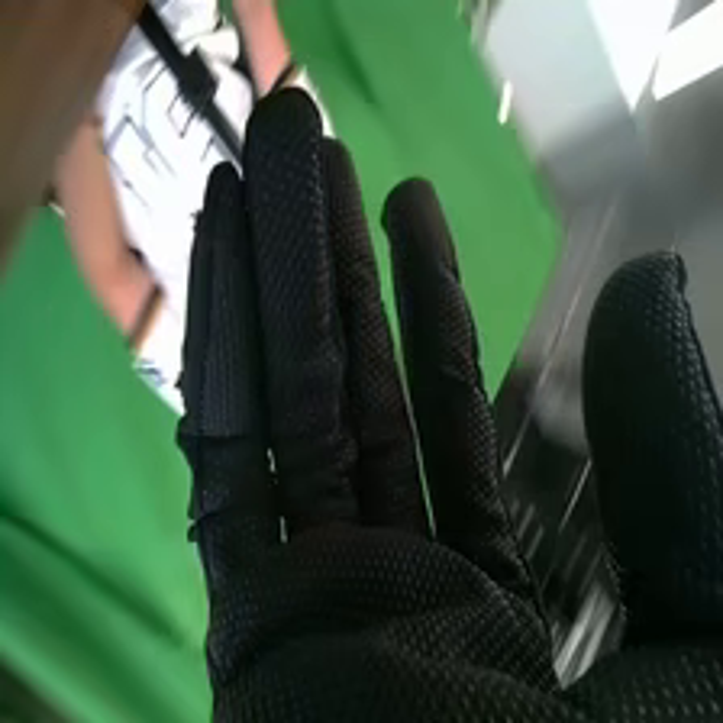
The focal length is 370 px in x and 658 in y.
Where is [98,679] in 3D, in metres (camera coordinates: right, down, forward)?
(-0.844, 0.571, 1.144)

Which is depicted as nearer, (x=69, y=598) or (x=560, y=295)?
(x=69, y=598)

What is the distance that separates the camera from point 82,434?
112.7 cm

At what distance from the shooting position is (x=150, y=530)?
3.877 ft

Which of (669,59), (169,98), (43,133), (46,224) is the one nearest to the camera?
(43,133)

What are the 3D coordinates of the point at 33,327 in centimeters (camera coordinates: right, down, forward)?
(-100.9, -5.4, 110.1)

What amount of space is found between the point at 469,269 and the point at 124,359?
1.27m

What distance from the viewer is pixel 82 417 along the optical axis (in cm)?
112.7

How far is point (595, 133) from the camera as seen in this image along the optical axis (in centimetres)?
214.9

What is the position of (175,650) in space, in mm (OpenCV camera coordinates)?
(-629, 546, 1204)

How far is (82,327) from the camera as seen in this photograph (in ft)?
3.70

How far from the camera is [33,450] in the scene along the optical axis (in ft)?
3.61

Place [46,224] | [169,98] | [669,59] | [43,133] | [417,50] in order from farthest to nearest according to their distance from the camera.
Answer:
[669,59]
[417,50]
[46,224]
[169,98]
[43,133]

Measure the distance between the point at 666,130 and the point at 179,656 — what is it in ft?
8.98

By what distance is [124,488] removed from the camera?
1157mm

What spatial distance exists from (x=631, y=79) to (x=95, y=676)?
9.128 feet

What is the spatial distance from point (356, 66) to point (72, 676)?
4.897ft

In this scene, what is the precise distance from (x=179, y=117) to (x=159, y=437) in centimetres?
73.3

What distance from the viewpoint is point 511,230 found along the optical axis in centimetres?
157.0

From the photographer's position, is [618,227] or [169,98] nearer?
[169,98]

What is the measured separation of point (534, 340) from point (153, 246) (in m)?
2.02

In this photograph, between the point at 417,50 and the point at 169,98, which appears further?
the point at 417,50

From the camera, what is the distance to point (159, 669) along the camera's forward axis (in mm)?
1197
